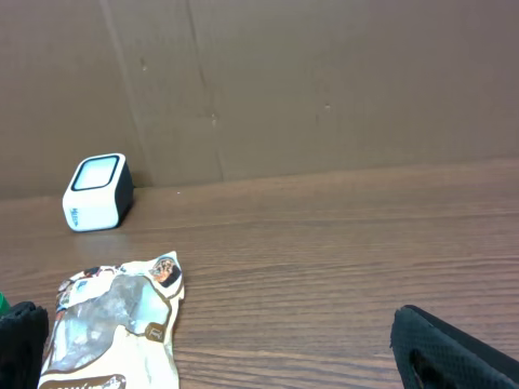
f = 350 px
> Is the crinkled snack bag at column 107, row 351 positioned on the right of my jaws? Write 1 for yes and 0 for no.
0
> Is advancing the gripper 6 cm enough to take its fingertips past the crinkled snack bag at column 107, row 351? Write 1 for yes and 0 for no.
0
